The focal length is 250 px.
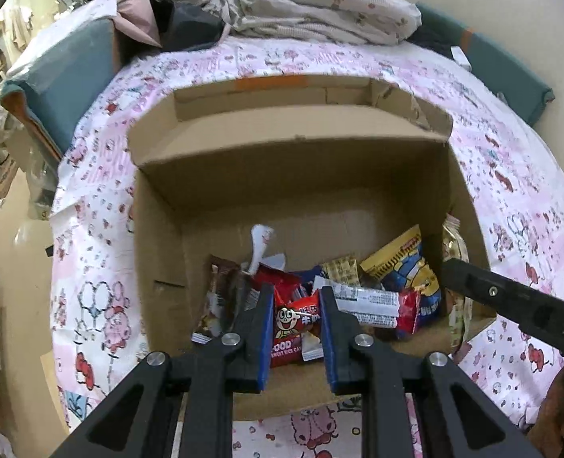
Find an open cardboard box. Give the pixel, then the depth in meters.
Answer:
(293, 166), 0.202 meters

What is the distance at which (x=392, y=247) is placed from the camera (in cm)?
23.2

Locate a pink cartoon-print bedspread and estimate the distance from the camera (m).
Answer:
(97, 230), 0.271 m

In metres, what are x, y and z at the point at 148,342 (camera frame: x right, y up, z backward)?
(-0.085, -0.070, -0.126)

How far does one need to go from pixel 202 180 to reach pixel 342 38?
82.8cm

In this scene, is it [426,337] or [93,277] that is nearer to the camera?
[426,337]

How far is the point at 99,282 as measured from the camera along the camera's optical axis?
239 mm

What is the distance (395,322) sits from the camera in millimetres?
194

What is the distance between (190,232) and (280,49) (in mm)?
643

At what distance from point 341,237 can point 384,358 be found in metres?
0.199

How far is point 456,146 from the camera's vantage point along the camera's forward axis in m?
0.384

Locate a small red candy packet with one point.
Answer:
[295,320]

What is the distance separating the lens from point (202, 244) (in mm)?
247

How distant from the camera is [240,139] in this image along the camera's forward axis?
0.170 metres

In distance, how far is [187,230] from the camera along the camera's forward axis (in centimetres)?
24.9

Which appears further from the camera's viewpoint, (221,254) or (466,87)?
(466,87)

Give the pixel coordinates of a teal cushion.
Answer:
[61, 78]

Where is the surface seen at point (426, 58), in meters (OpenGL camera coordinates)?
(0.568, 0.692, -0.687)

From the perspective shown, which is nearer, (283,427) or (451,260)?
(451,260)

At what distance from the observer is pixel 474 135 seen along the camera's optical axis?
16.53 inches

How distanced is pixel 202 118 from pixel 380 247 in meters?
0.260
